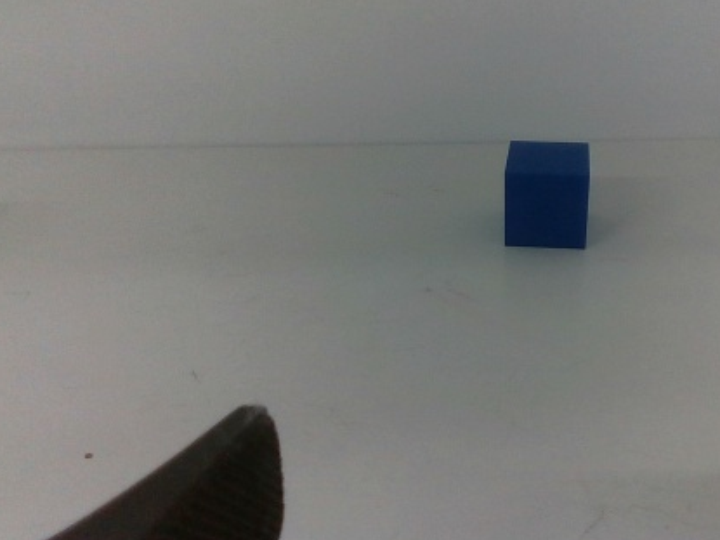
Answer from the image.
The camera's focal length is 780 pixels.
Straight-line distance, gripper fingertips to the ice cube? Not found
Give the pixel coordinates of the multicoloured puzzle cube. Can't see any multicoloured puzzle cube
